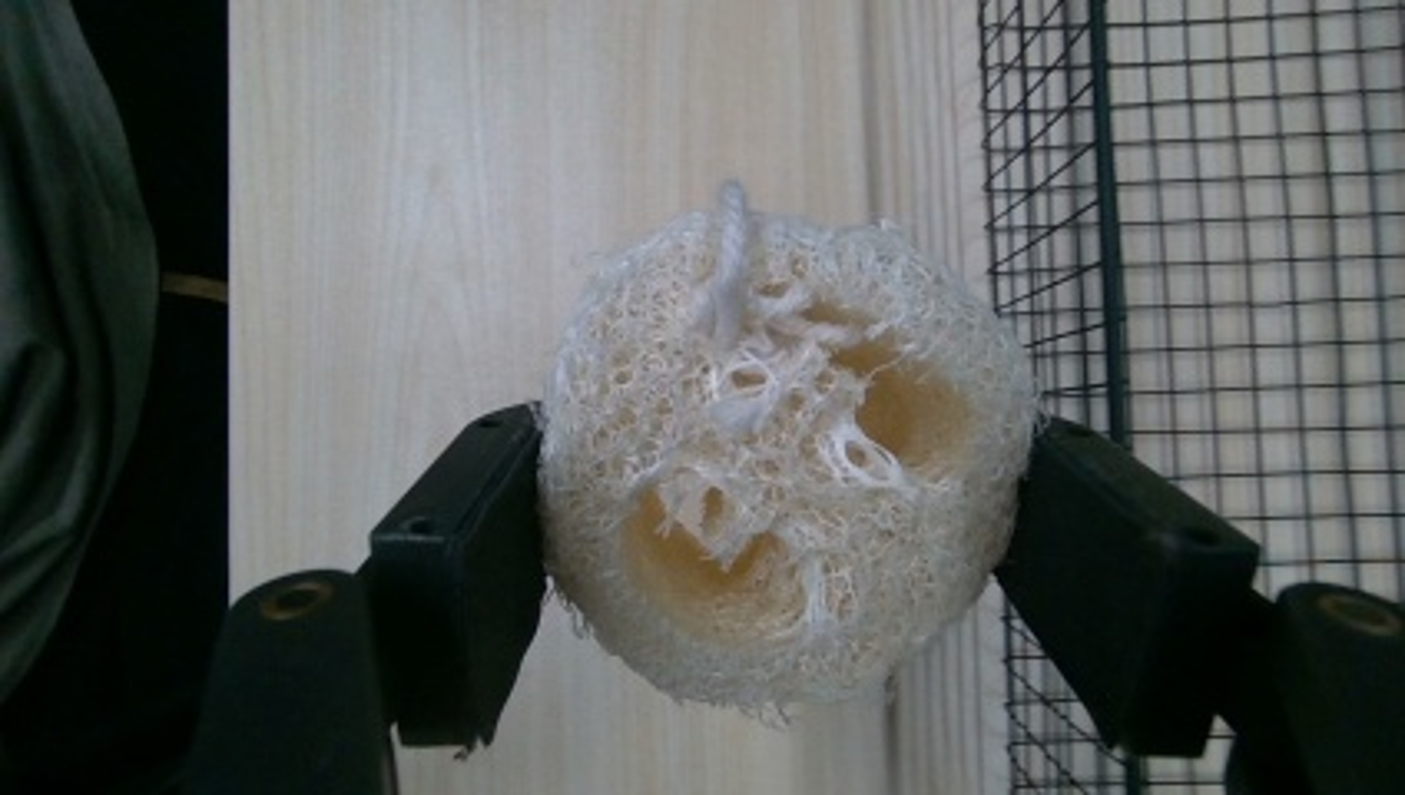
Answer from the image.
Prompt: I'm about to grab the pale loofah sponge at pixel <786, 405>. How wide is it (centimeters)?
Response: It measures about 5.0 cm.

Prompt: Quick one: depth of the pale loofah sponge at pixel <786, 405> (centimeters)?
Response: Around 7.1 cm.

